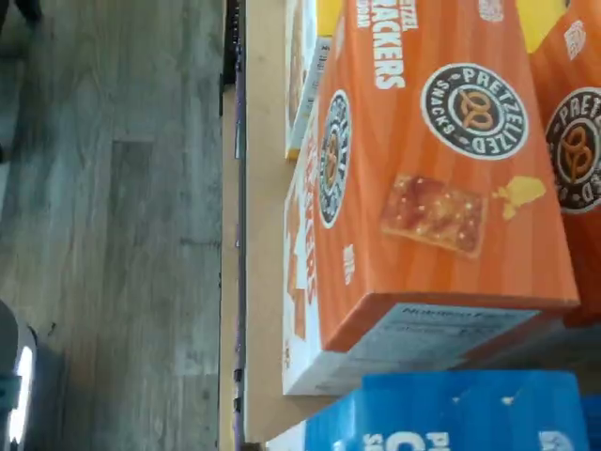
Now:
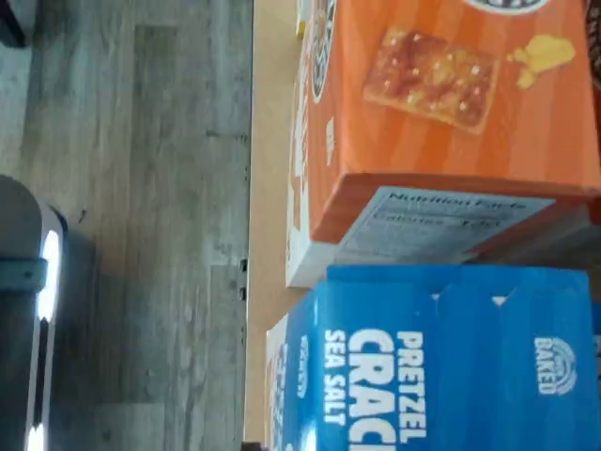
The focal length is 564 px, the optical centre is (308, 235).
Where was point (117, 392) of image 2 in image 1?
out of view
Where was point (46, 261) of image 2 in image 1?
[20, 378]
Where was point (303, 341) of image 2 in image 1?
[338, 446]
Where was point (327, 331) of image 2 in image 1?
[365, 435]
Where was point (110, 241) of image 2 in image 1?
[79, 353]
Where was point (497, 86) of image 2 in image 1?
[487, 219]
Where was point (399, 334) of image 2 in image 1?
[428, 435]
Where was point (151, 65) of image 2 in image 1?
[127, 179]
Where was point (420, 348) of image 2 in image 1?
[446, 446]
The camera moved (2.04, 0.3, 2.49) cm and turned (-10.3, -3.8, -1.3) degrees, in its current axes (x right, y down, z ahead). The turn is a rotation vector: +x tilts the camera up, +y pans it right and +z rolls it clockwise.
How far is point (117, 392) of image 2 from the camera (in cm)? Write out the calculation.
Same point in image 1: out of view, so can't triangulate
Estimated depth ≈ 98.4 cm
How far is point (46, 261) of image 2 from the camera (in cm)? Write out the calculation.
Same point in image 1: (20, 378)
Lens distortion: small
Without the rotation = (20, 378) rotated by (10.3, 3.8, 1.3) degrees = (71, 265)
Disparity in x = 71 − 46 = 25 px
Pixels from centre = 71 − 308 = -237 px
Depth = (focal length × move right − pixels from centre × move ahead) ÷ disparity = (564 × 2.04 − (-237) × 2.49) ÷ 25 = (1150.56 − (-590.13)) ÷ 25 = 1740.69 ÷ 25 = 69.6 cm
